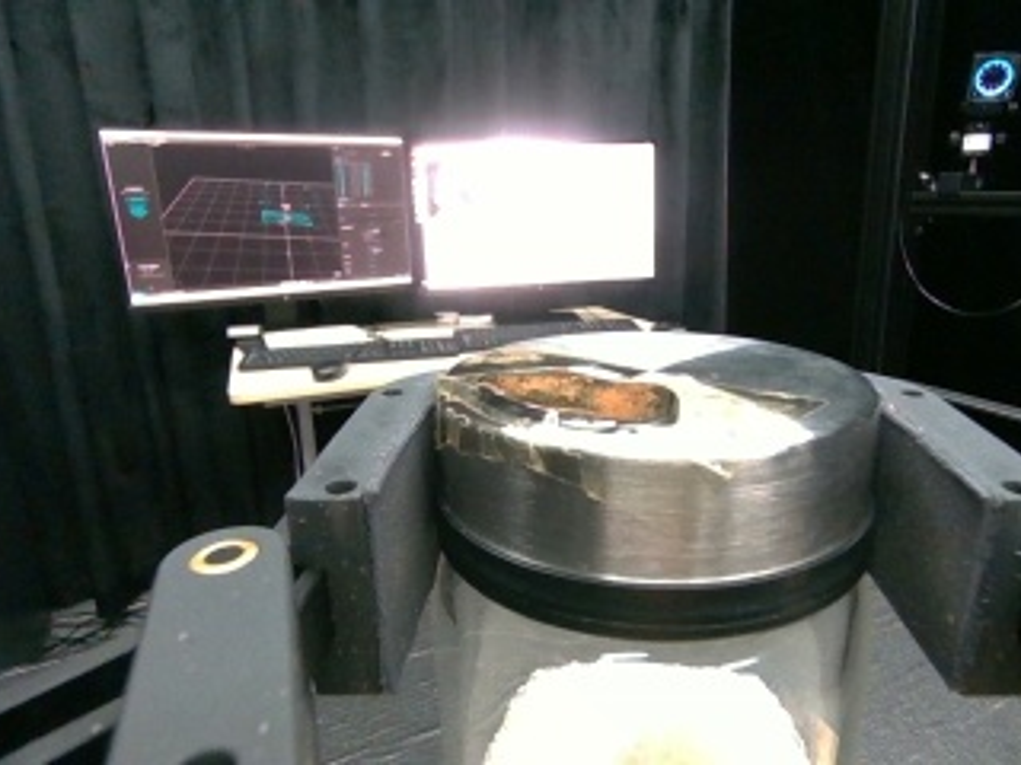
Please tell me the depth of the monitor at [263, 215] as seen from the camera. Report lengths in meters. Digits only.
=> 1.66
Grasp planning: width of the monitor at [263, 215]? Report lengths in meters. Digits only.
=> 0.39
What distance separates the keyboard from the camera? Report lengths in meters. Digits only.
=> 1.55
